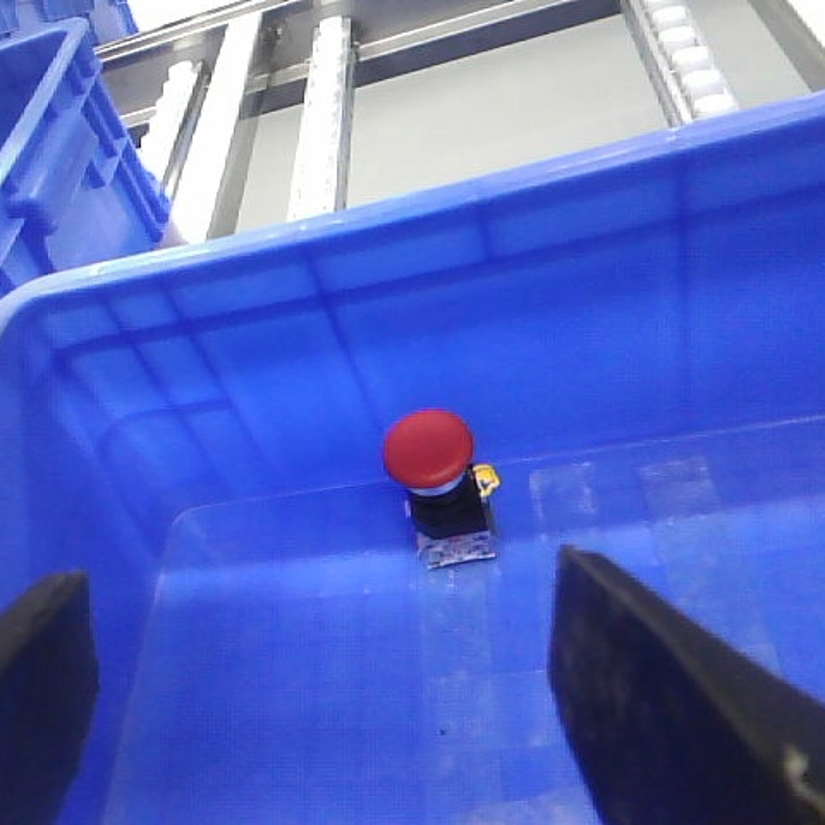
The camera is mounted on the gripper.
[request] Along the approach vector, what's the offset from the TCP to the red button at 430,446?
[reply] 222 mm.
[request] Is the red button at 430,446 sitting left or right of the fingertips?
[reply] Right.
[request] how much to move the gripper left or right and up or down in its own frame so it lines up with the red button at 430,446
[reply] 48 mm right, 72 mm down.
